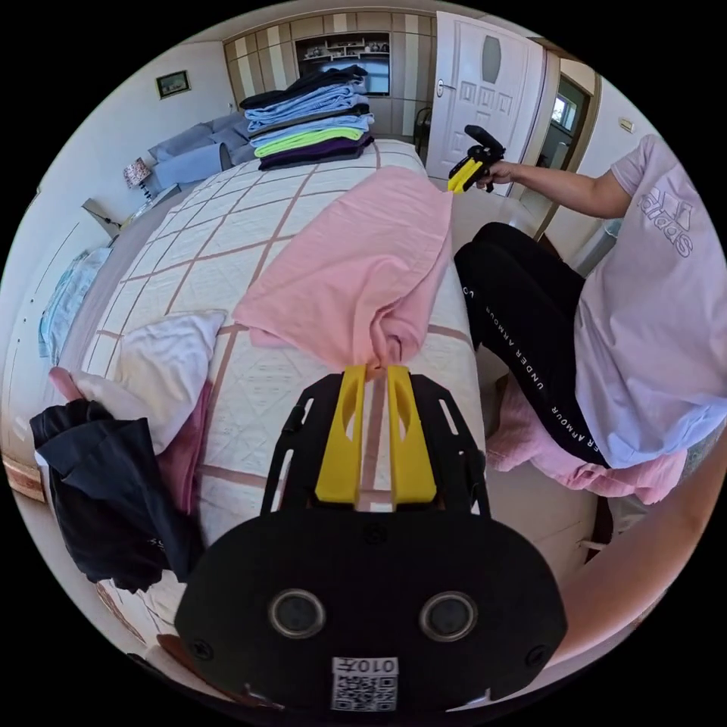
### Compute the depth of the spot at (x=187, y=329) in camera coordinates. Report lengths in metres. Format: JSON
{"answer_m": 0.208}

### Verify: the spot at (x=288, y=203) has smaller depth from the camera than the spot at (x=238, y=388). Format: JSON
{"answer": false}

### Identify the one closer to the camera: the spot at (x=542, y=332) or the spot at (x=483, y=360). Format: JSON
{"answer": "spot at (x=542, y=332)"}

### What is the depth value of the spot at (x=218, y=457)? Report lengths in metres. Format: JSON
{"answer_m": 0.181}

